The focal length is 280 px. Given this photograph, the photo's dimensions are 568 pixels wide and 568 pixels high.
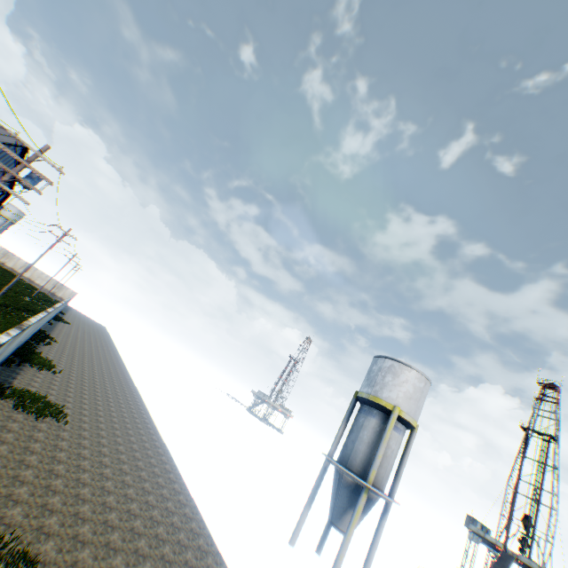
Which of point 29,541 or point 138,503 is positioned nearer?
point 29,541

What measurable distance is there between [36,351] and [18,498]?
58.6ft

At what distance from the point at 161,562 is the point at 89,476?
4488mm

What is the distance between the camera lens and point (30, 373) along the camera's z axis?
685 inches

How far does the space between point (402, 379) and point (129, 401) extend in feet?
72.9

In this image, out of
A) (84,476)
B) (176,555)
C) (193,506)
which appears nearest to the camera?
(176,555)

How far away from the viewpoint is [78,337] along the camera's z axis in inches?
1515

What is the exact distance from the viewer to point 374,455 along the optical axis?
56.7ft

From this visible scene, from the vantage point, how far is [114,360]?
38.2 metres

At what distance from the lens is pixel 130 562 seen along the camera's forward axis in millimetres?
8547

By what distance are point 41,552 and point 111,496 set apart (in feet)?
13.3

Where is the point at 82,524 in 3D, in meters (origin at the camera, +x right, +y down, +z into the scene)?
(-6.23, 7.46, 8.80)

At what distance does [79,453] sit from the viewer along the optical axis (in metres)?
12.4

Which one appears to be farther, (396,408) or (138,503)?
(396,408)

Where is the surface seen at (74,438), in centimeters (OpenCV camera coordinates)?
(-979, 726, 1330)

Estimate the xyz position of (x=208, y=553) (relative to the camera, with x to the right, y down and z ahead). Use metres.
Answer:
(-3.00, 10.66, 11.23)

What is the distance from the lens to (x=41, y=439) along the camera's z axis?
11648mm

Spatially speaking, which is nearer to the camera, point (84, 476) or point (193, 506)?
point (84, 476)

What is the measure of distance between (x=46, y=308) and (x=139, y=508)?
4312 centimetres

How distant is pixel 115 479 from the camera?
1218 centimetres

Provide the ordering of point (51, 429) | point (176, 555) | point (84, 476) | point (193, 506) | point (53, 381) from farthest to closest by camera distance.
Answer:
point (53, 381) > point (193, 506) > point (51, 429) > point (84, 476) > point (176, 555)

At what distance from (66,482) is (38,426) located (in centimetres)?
385

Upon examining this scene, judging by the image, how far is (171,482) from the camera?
49.4 feet
